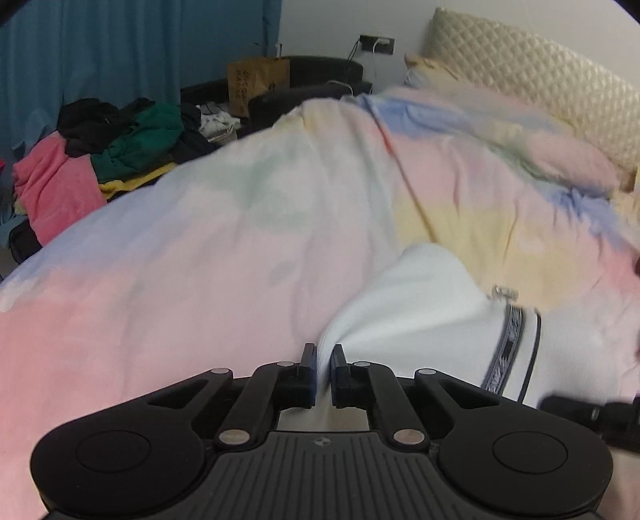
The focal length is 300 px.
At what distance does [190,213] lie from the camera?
0.306 m

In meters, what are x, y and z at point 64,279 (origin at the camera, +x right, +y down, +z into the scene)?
(-0.256, 0.001, 0.216)

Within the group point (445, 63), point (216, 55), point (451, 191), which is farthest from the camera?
point (216, 55)

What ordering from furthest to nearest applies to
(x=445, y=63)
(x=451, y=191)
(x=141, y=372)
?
(x=445, y=63), (x=451, y=191), (x=141, y=372)

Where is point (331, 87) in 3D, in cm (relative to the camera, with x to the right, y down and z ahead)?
(3.7, -73.2, 97.9)

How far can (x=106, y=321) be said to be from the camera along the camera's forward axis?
0.198m

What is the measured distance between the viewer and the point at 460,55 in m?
0.823

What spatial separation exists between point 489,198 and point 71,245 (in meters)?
0.562

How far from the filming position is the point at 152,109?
2.552ft

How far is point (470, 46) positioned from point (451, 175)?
879 millimetres

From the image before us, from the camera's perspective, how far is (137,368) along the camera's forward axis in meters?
0.177

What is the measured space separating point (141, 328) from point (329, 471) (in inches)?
8.14

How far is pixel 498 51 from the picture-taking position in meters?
0.722

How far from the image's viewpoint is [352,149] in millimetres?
438

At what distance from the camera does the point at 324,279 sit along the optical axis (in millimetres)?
259

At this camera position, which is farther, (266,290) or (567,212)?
(567,212)

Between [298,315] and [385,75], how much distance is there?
54.95 inches

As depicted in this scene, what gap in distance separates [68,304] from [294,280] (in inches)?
8.54

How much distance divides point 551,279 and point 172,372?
41.0cm

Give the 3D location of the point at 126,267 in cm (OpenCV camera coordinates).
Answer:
(-18.5, -1.0, 24.1)

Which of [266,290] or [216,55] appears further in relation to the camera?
[216,55]

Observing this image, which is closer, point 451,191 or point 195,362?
point 195,362

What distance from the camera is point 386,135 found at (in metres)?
0.485
